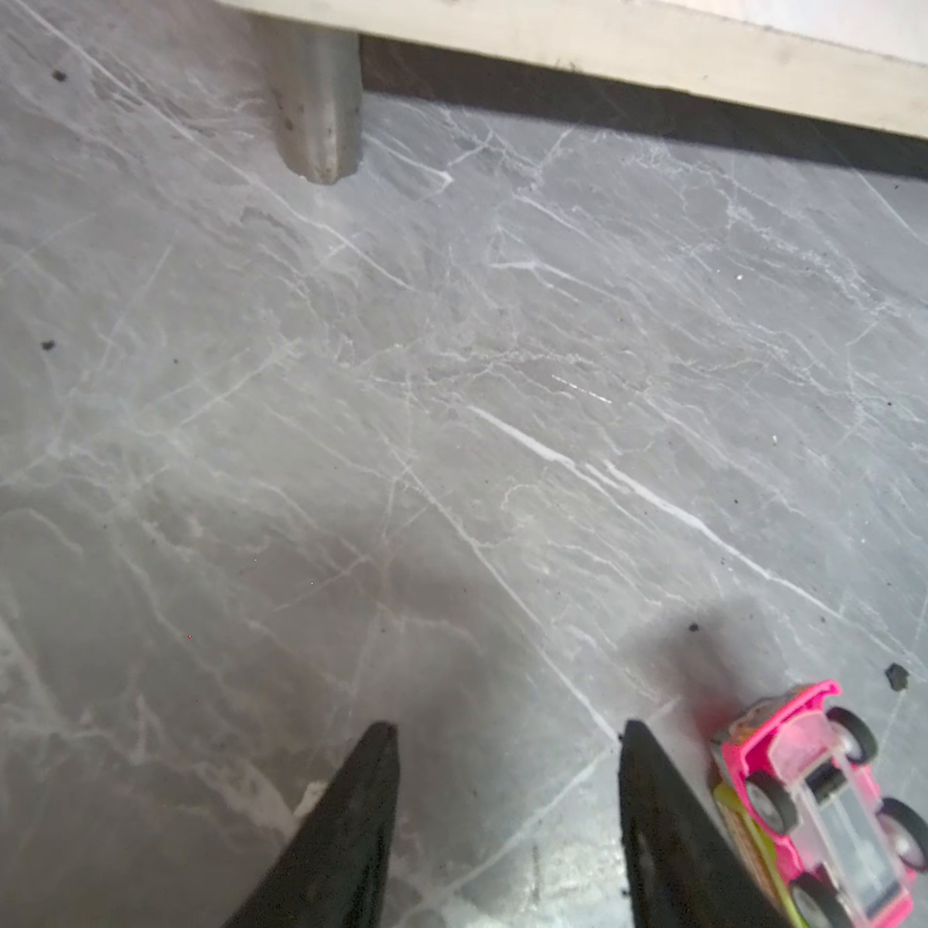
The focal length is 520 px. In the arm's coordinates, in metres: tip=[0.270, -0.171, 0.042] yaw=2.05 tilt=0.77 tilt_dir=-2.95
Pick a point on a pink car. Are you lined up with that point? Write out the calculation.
Pink car: pixel (854, 845)
Going straight down, the gripper lands at: (469, 719)
Gap right in the image: about 0.076 m
Gap up in the image: about -0.021 m
Image right, in the arm's axes = (cos(yaw), sin(yaw)) = (cos(2.05), sin(2.05)) = (-0.461, 0.887)
Image up, in the arm's axes = (-sin(yaw), cos(yaw)) = (-0.887, -0.461)
Move = gap right * image right + gap up * image up = 0.076 * (-0.461, 0.887) + (-0.021) * (-0.887, -0.461) = (-0.016, 0.077) m
Goal = tip + move = (0.270, -0.171) + (-0.016, 0.077) = (0.254, -0.094) m
Length of the move = sqrt((-0.016)^2 + 0.077^2) = 0.079 m
Lined up (within 0.02 m)? 0.079 >= 0.02, so no
